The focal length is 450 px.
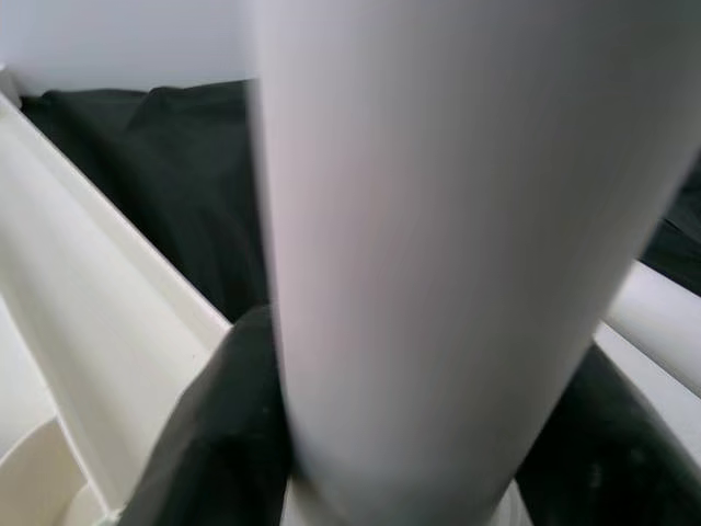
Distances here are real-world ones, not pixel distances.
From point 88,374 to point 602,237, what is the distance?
0.161 meters

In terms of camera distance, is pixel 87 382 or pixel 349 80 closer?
pixel 349 80

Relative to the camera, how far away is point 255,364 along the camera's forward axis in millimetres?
63

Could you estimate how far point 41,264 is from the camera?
20.1 cm

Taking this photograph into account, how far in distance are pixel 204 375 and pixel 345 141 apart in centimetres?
4.0

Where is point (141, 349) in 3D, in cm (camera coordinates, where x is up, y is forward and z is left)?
(-3.4, 16.1, 7.6)

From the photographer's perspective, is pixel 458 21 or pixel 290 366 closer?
pixel 458 21

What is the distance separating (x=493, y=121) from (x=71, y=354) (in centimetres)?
16.9

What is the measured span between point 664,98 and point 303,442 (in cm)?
5.8

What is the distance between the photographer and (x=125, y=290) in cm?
18.4

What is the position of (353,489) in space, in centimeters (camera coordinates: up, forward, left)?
(-3.2, 6.0, 0.0)

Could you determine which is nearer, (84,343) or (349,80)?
(349,80)

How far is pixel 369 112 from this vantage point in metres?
0.044

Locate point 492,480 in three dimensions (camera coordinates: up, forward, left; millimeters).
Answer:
(-31, 61, -20)

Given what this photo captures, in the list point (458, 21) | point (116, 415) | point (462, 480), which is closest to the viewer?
point (458, 21)

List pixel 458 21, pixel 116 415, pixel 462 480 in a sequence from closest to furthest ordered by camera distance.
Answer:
pixel 458 21 < pixel 462 480 < pixel 116 415

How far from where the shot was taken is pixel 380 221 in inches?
1.89

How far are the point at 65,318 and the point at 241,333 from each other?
14.2 cm

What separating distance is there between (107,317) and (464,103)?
17.4 centimetres

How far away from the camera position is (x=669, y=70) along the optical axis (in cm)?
3.9

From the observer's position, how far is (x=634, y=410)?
0.061 metres

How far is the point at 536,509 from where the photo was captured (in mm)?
63

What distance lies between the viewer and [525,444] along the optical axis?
0.060 metres
